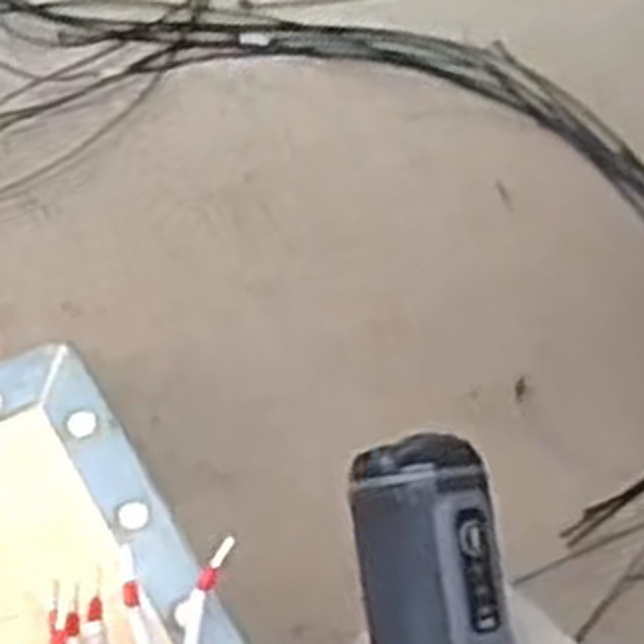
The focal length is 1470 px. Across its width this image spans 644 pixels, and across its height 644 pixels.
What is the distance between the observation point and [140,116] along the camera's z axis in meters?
1.105

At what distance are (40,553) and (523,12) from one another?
32.90 inches

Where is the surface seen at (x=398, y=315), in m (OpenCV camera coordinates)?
(0.054, -0.005, 1.050)

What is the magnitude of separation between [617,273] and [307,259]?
22.5cm

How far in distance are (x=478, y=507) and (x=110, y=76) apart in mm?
813

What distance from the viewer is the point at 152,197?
3.519ft

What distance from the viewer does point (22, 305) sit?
1018mm

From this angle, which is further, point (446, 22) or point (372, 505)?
point (446, 22)

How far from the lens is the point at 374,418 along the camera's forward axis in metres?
1.003

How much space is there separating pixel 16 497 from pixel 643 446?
0.608 meters

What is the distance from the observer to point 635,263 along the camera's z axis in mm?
1091

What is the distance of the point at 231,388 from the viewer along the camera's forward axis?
39.63 inches

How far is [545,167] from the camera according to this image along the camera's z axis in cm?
112.9

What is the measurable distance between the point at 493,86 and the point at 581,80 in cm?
7.0

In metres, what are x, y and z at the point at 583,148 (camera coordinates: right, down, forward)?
(0.197, -0.131, 1.142)

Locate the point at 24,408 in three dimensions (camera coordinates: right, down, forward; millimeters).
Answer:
(-106, 31, 518)

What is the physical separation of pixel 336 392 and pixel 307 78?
10.78 inches

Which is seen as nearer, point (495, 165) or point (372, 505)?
point (372, 505)

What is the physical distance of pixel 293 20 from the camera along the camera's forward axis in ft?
3.894

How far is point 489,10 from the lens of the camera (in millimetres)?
1218
